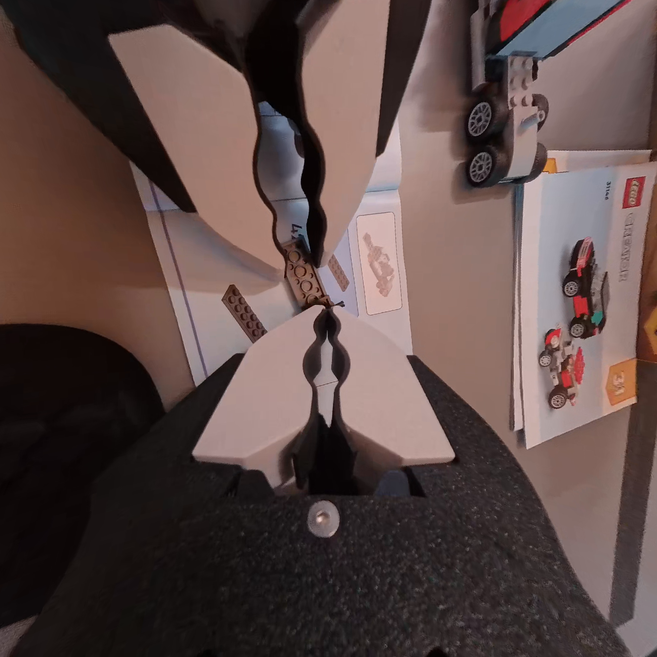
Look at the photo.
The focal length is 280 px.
### Could you estimate how far pixel x=103, y=280 is from the camera? Report lengths in m.
0.121 m

### what is distance of pixel x=296, y=78 to the camera
Report lengths in m.
0.074 m

### Pixel x=17, y=305 is how far from the camera? Report lengths in m.
0.114 m

### Distance from camera: which is greater, pixel x=184, y=357 or pixel x=365, y=295?
pixel x=365, y=295

### What is the Euclidean distance between pixel x=442, y=279 and pixel x=572, y=117? Report lengths in m.
0.139 m

### How much distance separates the camera from pixel x=572, y=117? Report lengths in m.
0.181 m

### Depth estimate for pixel x=442, y=279, please. Report lengths in m.
0.173 m

